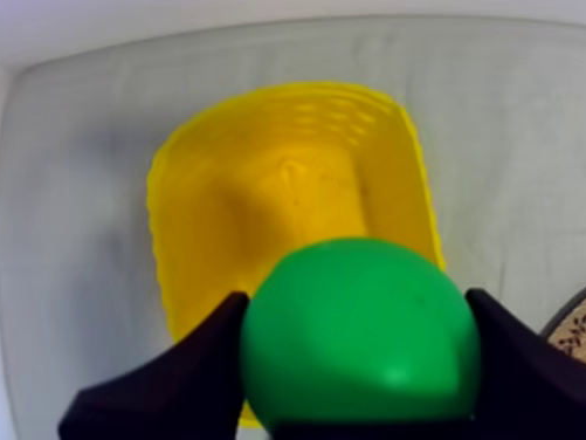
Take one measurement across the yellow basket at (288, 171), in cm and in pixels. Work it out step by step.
Real size ≈ 18.9 cm
Edge pixels: (152, 232), (421, 159)
Size in the image = √((421 − 152)² + (232 − 159)²) = 279 px
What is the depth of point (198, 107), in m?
0.419
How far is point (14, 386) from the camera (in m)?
0.396
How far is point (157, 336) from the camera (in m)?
0.403
